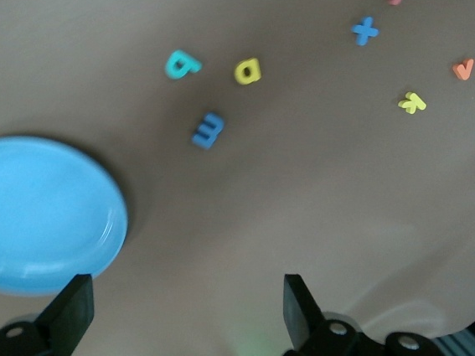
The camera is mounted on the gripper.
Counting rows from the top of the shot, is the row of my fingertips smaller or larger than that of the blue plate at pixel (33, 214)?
larger
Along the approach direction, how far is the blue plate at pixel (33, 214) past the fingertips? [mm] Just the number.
200
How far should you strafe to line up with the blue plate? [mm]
190 left
